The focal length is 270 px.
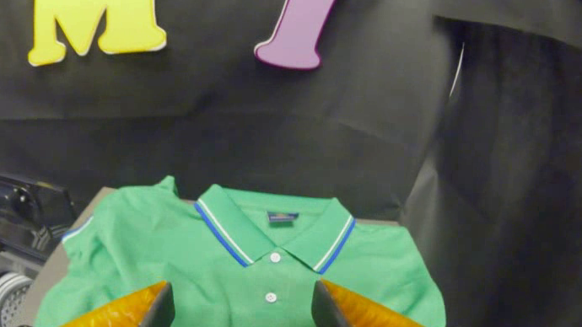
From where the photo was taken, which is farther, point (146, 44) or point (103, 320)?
point (146, 44)

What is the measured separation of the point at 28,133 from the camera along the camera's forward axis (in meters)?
0.47

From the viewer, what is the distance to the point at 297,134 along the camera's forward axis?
584mm

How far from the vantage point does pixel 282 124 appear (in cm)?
57.1

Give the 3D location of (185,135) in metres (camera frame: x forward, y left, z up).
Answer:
(0.565, 0.231, 0.074)

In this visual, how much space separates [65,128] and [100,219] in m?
0.51

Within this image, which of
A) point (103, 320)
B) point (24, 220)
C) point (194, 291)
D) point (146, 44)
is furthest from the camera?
point (146, 44)

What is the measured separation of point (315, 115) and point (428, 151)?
29.8cm

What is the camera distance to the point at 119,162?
1.874ft

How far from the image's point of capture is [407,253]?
247 millimetres

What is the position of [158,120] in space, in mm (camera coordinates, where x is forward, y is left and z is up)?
(538, 286, 112)

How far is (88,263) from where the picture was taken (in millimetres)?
163

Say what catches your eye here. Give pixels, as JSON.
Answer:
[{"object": "table", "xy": [44, 286]}]

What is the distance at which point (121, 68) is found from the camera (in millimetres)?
456

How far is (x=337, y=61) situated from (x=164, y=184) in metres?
0.43

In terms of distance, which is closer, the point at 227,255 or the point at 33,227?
the point at 227,255

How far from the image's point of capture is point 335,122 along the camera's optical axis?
573 mm

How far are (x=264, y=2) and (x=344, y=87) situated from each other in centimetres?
25.3
